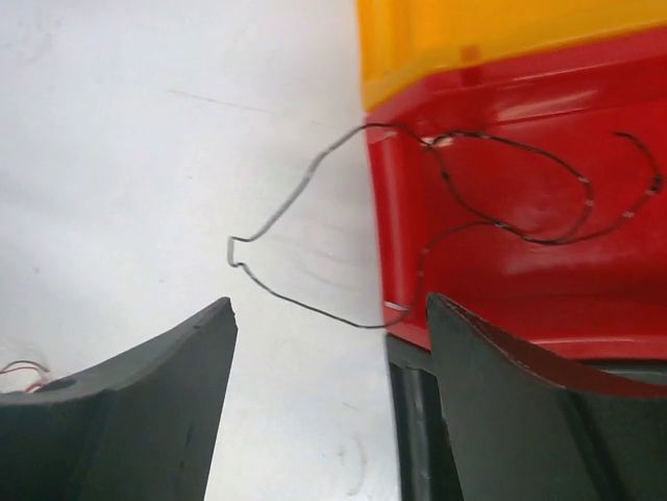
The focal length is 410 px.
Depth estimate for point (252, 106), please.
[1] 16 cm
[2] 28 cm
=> [2]
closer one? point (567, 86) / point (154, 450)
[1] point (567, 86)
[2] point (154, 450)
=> [2]
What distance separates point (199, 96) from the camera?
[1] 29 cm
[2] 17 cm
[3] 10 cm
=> [1]
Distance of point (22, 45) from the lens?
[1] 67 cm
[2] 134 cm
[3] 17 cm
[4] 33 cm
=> [4]
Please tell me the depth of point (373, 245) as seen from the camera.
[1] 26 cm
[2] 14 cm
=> [1]
